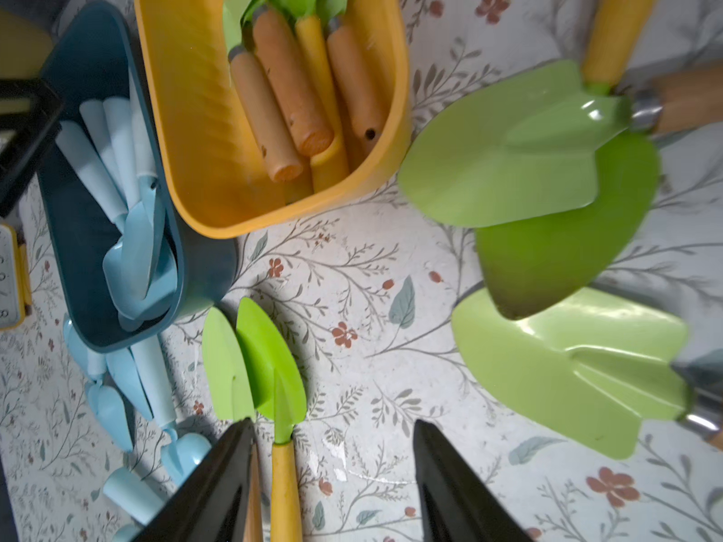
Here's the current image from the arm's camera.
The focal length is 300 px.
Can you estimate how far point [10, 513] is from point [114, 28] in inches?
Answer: 30 inches.
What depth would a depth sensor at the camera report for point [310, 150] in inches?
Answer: 7 inches.
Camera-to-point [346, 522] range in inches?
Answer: 9 inches.
